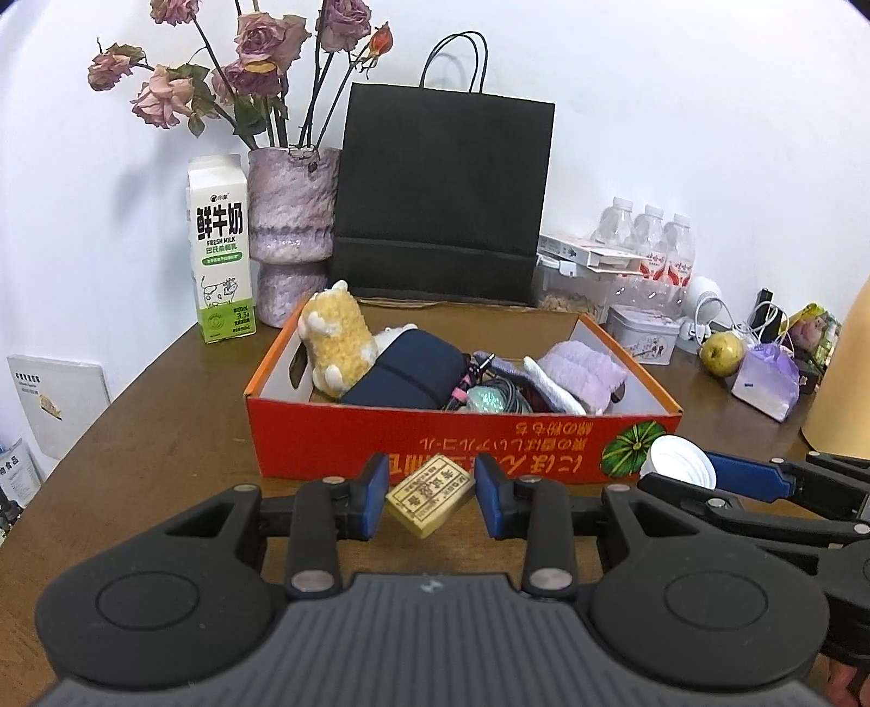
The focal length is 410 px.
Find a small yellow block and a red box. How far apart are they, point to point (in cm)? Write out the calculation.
Small yellow block: at (429, 495), depth ~ 13.1 cm
Red box: at (412, 435), depth ~ 26.0 cm
Offset across the image ~ 1.2 cm
Depth offset = 26.0 - 13.1 = 12.9 cm
Distance = sqrt(offset across the image**2 + depth offset**2) = sqrt(1.2**2 + 12.9**2) = 13.0 cm
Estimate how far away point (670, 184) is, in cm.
54.8
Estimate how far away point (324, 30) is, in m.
0.302
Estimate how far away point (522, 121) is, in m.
0.413
